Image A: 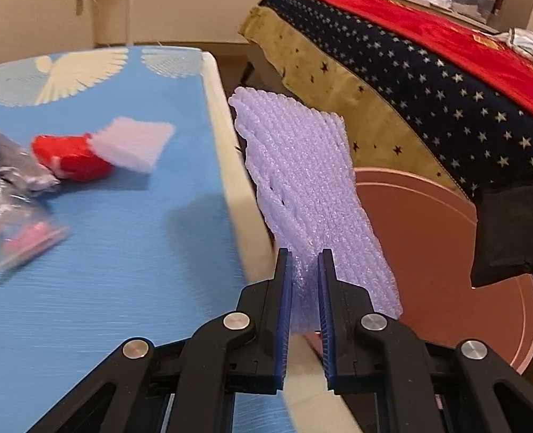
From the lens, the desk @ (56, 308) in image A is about 167 millimetres away.
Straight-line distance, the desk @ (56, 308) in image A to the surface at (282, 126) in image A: 180 millimetres.
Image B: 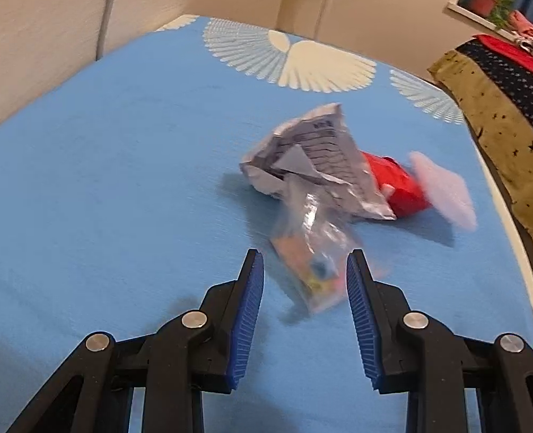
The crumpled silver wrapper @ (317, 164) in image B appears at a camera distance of 180 millimetres.
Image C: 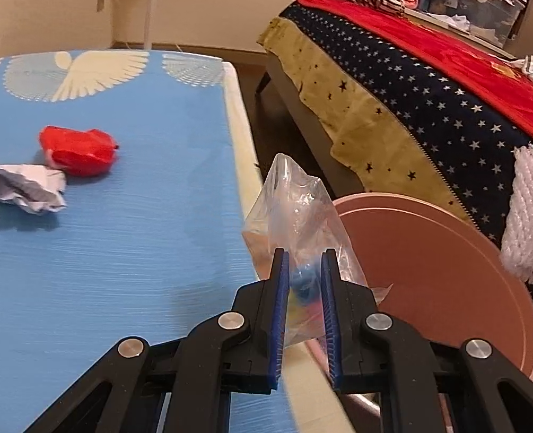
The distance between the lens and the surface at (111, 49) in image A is 454 millimetres.
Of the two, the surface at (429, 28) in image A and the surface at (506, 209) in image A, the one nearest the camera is the surface at (506, 209) in image A.
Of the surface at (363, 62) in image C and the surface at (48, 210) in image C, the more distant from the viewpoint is the surface at (363, 62) in image C.
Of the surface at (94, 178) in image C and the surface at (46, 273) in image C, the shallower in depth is the surface at (46, 273) in image C.
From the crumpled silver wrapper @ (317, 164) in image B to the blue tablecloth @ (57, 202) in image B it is 164 millimetres.
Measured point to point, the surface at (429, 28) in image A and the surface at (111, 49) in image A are 534 millimetres apart.
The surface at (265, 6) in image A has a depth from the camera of 936 millimetres.
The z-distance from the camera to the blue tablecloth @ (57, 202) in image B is 178 millimetres.
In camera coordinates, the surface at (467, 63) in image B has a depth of 805 millimetres.
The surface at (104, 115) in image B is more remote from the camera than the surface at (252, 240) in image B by 49 millimetres.
